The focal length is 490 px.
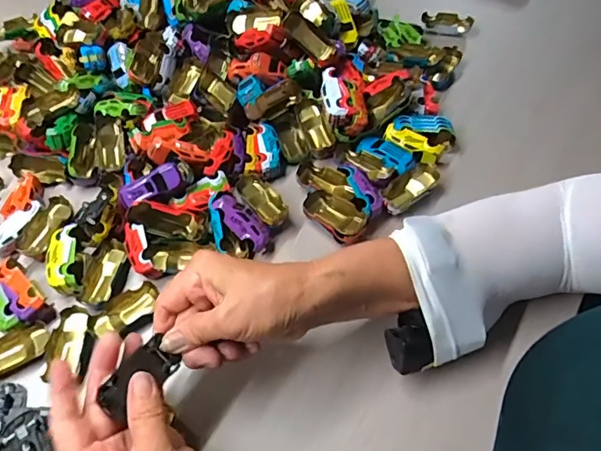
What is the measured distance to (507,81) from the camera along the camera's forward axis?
0.585 metres

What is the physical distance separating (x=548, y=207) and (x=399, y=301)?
139mm

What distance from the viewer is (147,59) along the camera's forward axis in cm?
57.8

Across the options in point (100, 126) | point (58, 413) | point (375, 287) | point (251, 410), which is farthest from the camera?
point (100, 126)

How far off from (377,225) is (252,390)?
7.55 inches

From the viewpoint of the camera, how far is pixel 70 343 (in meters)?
0.413

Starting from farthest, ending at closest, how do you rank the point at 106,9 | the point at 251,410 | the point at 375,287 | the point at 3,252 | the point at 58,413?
the point at 106,9 → the point at 3,252 → the point at 251,410 → the point at 375,287 → the point at 58,413

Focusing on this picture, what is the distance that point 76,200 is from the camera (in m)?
0.499

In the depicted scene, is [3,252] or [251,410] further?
[3,252]

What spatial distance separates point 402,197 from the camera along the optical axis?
496 millimetres

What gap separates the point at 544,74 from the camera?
0.583 metres

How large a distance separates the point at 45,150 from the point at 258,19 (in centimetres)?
27.9

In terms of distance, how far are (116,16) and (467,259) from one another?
530 mm

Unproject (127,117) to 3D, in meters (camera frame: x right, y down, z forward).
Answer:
(-0.189, -0.118, 0.517)

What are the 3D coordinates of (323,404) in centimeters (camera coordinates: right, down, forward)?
(1.9, 14.6, 40.6)

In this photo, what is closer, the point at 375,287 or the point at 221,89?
the point at 375,287

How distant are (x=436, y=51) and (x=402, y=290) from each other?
33.8 cm

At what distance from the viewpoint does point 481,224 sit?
384 mm

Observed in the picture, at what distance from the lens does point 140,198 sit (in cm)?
44.4

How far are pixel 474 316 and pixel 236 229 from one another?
0.211 metres

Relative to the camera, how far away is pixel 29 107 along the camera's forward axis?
526 mm

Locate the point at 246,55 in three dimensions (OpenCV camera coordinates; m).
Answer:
(-0.061, -0.193, 0.541)
